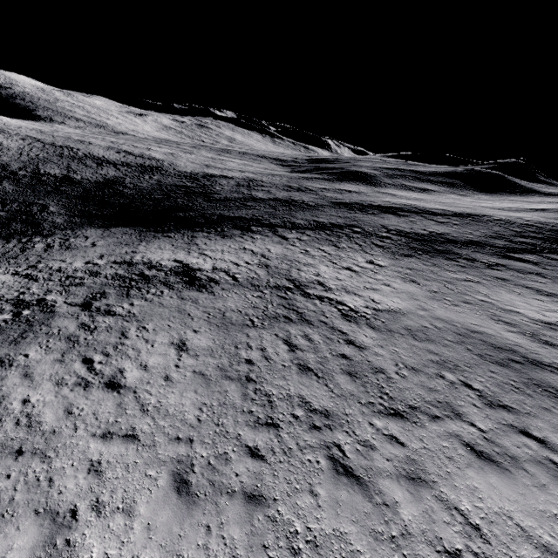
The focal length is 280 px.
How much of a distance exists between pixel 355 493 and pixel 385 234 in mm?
30948

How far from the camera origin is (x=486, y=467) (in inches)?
302

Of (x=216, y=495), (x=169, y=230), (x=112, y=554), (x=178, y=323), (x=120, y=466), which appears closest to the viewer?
(x=112, y=554)

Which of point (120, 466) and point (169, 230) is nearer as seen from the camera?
point (120, 466)

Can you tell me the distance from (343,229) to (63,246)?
1312 inches

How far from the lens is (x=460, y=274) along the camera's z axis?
23.1 metres

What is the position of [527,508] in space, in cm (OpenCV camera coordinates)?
(599, 555, 674)

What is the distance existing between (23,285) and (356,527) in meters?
25.3

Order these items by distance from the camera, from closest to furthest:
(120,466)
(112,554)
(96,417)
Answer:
(112,554), (120,466), (96,417)

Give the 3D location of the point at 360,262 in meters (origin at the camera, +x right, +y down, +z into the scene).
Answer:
(7.23, -1.43, 24.73)

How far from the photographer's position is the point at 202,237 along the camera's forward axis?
1300 inches

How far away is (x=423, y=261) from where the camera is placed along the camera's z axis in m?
25.7

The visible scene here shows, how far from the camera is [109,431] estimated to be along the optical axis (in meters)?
8.30

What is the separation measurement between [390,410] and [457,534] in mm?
3502

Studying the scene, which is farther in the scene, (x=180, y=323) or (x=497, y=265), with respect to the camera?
(x=497, y=265)

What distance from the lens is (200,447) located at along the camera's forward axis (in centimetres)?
789

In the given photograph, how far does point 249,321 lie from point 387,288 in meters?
10.5

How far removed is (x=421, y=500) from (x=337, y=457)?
6.97 ft

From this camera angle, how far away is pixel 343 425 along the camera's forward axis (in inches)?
347

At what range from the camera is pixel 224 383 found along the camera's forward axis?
410 inches

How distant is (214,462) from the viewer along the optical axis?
24.6ft

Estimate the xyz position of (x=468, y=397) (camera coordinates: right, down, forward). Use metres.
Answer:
(6.92, 4.31, 10.18)

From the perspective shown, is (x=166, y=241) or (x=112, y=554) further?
(x=166, y=241)
